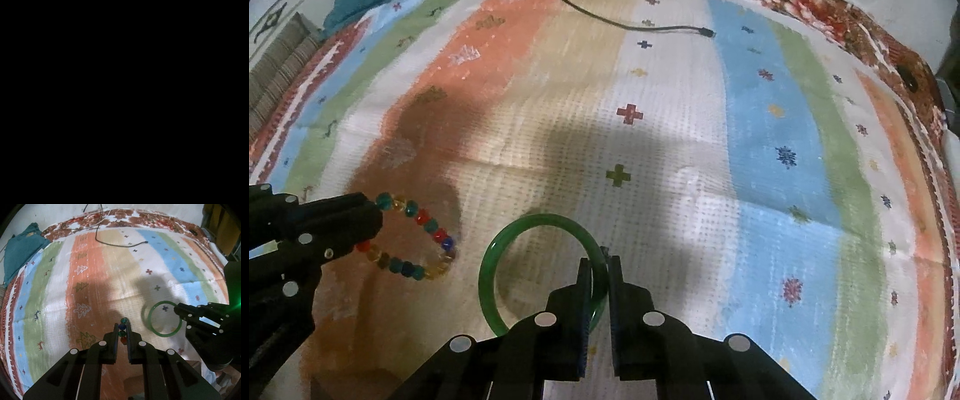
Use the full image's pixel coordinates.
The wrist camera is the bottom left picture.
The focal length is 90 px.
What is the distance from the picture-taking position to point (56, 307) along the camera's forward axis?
0.187 metres

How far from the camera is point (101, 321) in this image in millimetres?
187

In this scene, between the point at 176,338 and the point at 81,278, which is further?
the point at 81,278

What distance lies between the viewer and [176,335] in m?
0.180

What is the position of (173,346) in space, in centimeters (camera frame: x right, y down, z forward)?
(11.5, 9.6, 17.0)

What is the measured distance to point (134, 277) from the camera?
9.29 inches

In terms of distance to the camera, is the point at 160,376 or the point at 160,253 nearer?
the point at 160,376

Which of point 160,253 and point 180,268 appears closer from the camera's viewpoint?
point 180,268

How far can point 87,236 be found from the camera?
32.9 centimetres

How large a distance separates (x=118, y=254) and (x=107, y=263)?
60 millimetres

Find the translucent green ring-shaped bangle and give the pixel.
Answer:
[151,326]

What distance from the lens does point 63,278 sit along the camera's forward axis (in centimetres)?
22.6

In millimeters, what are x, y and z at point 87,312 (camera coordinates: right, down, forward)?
(-75, 20, 192)

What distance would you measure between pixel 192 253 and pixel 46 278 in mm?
704

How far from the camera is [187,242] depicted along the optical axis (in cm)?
41.0

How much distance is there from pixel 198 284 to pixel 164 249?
198 millimetres

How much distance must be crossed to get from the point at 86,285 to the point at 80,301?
0.143 feet

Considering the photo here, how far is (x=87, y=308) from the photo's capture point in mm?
196
